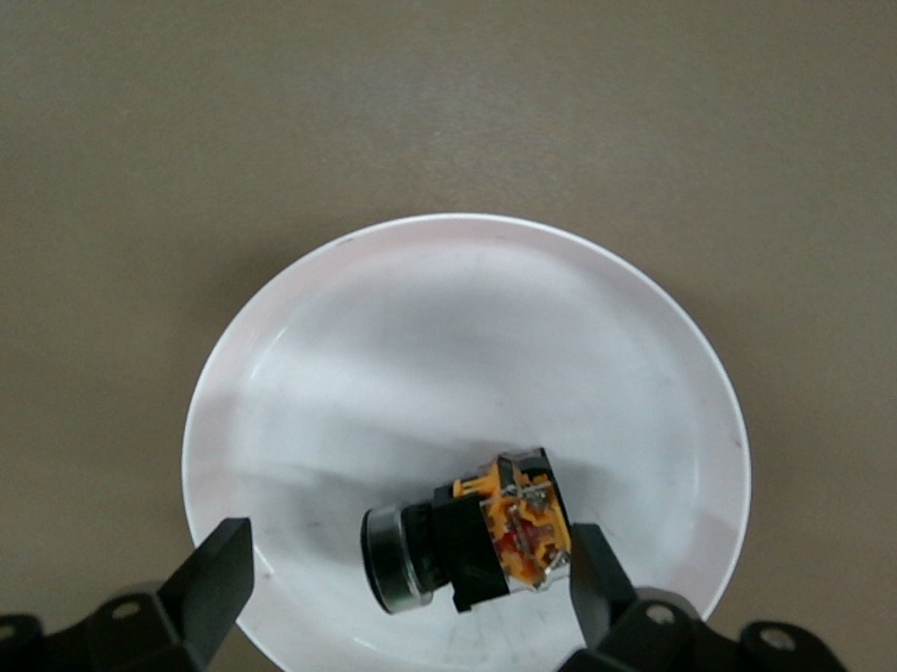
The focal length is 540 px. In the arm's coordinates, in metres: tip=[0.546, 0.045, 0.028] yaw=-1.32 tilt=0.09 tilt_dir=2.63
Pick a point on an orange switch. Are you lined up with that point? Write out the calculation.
Orange switch: at (470, 549)
Going straight down, the gripper lands at: (416, 535)
Gap right in the picture ≈ 0.017 m
Gap up in the picture ≈ -0.003 m
Picture right, in the arm's axes = (cos(yaw), sin(yaw)) = (cos(-1.32), sin(-1.32)) = (0.248, -0.969)
Picture up, in the arm's axes = (-sin(yaw), cos(yaw)) = (0.969, 0.248)
Move = gap right * picture right + gap up * picture up = 0.017 * (0.248, -0.969) + (-0.003) * (0.969, 0.248) = (0.001, -0.017) m
Target = tip + move = (0.546, 0.045) + (0.001, -0.017) = (0.547, 0.028) m
Distance to move = sqrt(0.001^2 + (-0.017)^2) = 0.017 m
Lined up (within 0.02 m)? 0.017 < 0.02, so yes
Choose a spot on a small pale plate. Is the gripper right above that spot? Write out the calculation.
Small pale plate: at (463, 322)
Going straight down, the gripper lands at: (416, 535)
Gap right in the picture ≈ 0.014 m
Gap up in the picture ≈ 0.060 m
Picture right, in the arm's axes = (cos(yaw), sin(yaw)) = (cos(-1.32), sin(-1.32)) = (0.248, -0.969)
Picture up, in the arm's axes = (-sin(yaw), cos(yaw)) = (0.969, 0.248)
Move = gap right * picture right + gap up * picture up = 0.014 * (0.248, -0.969) + 0.060 * (0.969, 0.248) = (0.062, 0.001) m
Target = tip + move = (0.546, 0.045) + (0.062, 0.001) = (0.608, 0.046) m
Distance to move = sqrt(0.062^2 + 0.001^2) = 0.062 m
Lined up (within 0.02 m)? 0.062 >= 0.02, so no
